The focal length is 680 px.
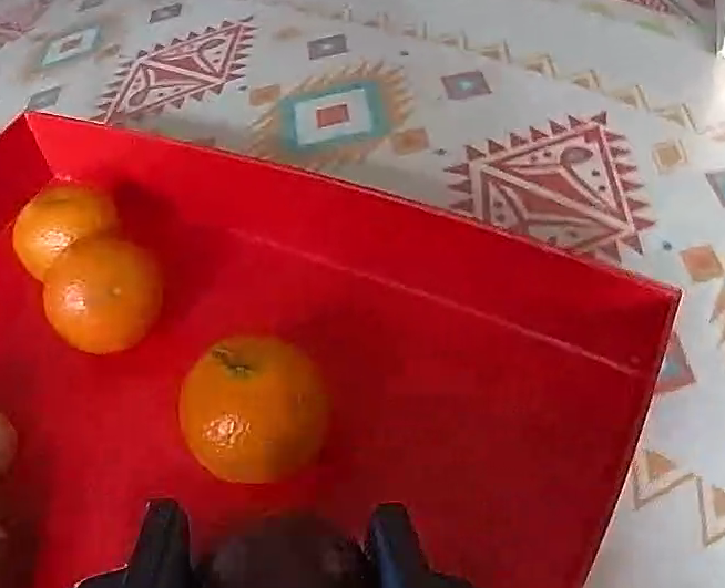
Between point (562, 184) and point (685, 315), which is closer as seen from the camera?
point (685, 315)

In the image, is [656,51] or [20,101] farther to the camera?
[20,101]

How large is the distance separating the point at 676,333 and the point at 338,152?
0.443 feet

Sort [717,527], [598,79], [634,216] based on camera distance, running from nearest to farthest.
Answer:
[717,527] < [634,216] < [598,79]

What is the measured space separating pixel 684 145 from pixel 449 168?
0.310 ft

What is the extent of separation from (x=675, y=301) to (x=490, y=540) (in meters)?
0.070

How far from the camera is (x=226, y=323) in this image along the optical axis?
7.75 inches

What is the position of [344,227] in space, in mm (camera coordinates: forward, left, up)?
(193, 5, 19)

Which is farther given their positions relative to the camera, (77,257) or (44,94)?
(44,94)

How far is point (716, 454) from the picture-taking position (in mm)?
160

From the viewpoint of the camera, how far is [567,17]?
0.303 metres

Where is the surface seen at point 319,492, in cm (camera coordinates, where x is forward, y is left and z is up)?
(16.1, 1.0, -4.8)

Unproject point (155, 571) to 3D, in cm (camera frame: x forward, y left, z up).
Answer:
(9.0, 2.9, -4.1)

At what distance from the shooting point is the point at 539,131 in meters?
0.247

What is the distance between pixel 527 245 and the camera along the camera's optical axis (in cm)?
16.3

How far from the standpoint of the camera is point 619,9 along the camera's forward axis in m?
0.308

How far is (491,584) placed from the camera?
143 millimetres

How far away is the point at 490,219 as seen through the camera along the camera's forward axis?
0.219 meters

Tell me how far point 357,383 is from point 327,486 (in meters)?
0.030

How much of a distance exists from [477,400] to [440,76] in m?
0.156

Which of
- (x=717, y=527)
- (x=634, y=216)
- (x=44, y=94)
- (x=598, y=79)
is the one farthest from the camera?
(x=44, y=94)

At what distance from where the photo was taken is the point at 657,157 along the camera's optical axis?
0.765 feet

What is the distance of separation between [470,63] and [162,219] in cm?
14.8
